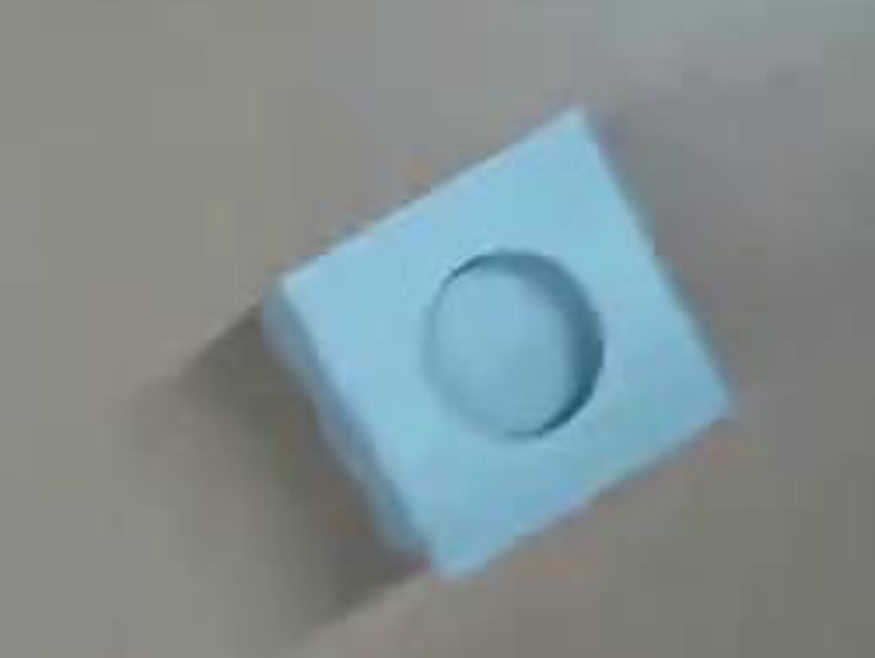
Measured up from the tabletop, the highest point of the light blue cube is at 8 centimetres.
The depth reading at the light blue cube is 36 centimetres.
